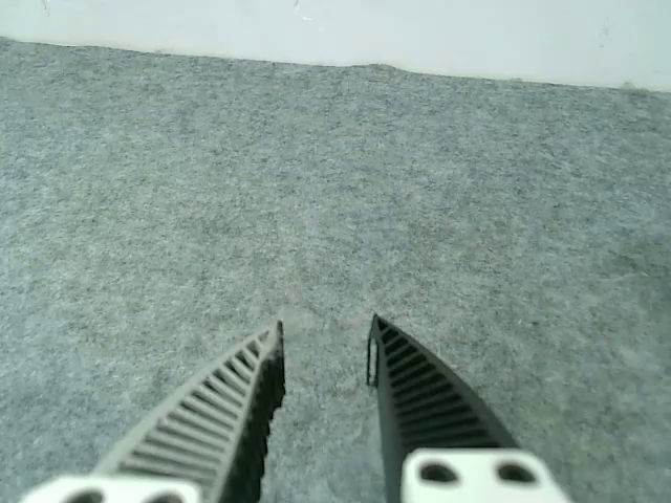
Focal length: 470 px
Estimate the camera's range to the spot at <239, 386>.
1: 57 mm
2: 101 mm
2: 101 mm
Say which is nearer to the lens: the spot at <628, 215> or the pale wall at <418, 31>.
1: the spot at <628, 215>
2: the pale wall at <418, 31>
1: the spot at <628, 215>
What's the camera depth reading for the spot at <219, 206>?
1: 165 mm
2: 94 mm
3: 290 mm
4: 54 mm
3: 290 mm
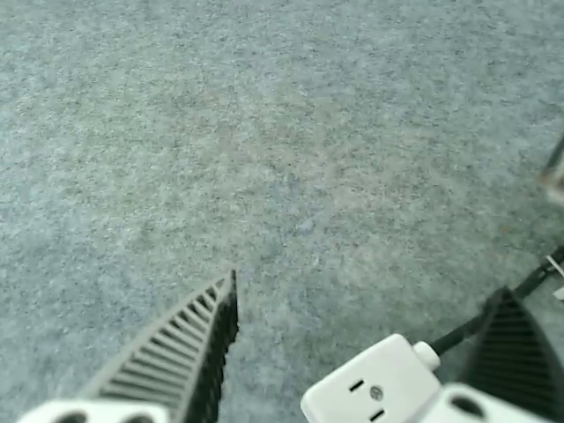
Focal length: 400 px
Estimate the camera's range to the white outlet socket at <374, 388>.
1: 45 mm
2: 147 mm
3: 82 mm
2: 147 mm
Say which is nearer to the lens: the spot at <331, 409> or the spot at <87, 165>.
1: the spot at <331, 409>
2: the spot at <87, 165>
1: the spot at <331, 409>
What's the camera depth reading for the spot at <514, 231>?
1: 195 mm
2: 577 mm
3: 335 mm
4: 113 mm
1: 195 mm
